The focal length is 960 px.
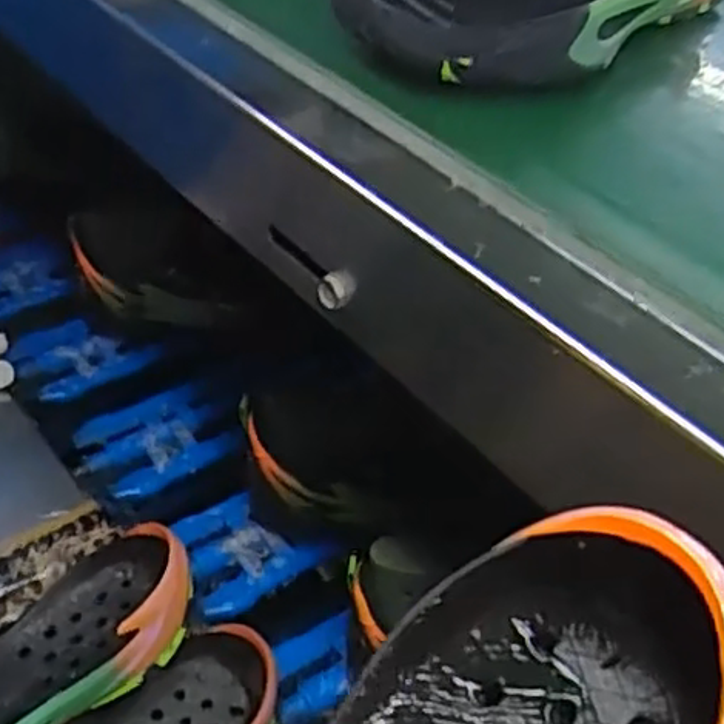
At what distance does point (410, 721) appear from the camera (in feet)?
0.82

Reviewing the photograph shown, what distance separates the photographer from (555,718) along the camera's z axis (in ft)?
0.81

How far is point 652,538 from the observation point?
227mm

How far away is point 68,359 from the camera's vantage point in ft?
2.90

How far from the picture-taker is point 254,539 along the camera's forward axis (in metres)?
0.76

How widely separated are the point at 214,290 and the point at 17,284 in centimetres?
25.9

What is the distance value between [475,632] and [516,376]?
1.284 ft

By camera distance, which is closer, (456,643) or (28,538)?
(456,643)

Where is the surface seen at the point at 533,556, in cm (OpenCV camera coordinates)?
(4.3, 5.0, 24.9)

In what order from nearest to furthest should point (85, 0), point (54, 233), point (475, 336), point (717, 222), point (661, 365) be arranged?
1. point (661, 365)
2. point (717, 222)
3. point (85, 0)
4. point (475, 336)
5. point (54, 233)

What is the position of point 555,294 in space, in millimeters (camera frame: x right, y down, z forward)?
(69, -24, 355)

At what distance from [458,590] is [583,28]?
1.016 ft

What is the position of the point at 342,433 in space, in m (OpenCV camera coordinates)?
(-0.015, 0.053, 0.702)

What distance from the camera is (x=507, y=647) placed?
0.26m

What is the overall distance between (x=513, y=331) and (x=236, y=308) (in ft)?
1.03

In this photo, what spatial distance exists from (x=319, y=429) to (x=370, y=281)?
151mm

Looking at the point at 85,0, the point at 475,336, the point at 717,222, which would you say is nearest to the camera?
the point at 717,222

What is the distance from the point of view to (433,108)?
18.78 inches

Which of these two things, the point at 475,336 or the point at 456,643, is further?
the point at 475,336

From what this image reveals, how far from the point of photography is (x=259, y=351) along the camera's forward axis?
34.77 inches

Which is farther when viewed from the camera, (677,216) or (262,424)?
(262,424)

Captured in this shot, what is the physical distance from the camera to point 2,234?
0.96m

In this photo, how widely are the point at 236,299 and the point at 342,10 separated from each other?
41.0cm
